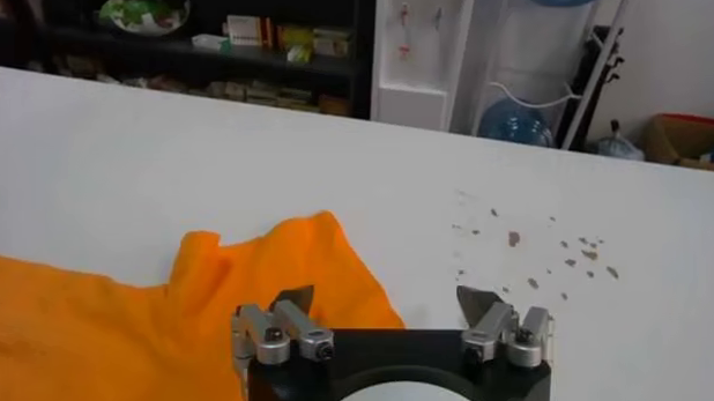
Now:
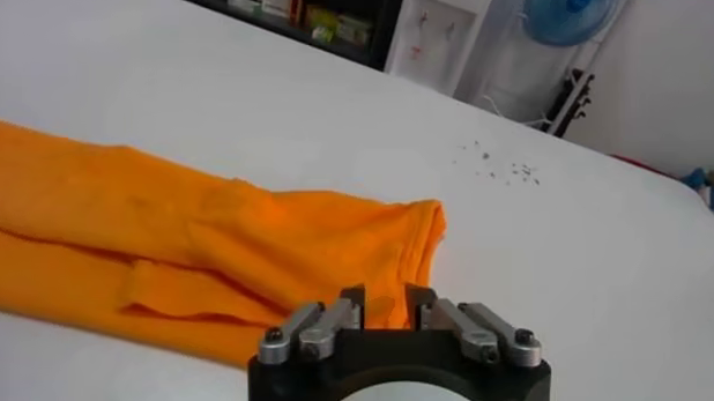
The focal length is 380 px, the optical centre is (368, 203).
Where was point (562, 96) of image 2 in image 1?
[586, 61]
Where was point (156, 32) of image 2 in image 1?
out of view
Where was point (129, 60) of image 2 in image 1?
out of view
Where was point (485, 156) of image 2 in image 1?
[513, 241]
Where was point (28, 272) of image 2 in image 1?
out of view
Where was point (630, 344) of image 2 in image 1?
out of view
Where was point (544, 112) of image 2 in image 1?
[569, 84]
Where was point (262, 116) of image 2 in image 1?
[113, 274]
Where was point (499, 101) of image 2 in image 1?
[512, 82]
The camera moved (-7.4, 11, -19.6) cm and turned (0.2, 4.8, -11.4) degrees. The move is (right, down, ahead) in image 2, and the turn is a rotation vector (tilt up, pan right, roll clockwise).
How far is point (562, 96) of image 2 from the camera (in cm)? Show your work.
Same point in image 1: (586, 61)
Lens distortion: small
With the camera's turn undone = (586, 61) rotated by (-0.2, -4.8, 11.4) degrees = (568, 110)
Parallax in y = 110 − 96 = 14 px
Pixels from centre = 110 − 203 = -93 px
Depth = (focal length × move down − pixels from centre × move ahead) / parallax = (380 × 11 − (-93) × (-19.6)) / 14 = (4180 − 1822.8) / 14 = 2357.2 / 14 = 168.4 cm
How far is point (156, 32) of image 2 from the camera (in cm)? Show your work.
Same point in image 1: out of view, so can't triangulate
Depth by eye ≈ 51.9 cm
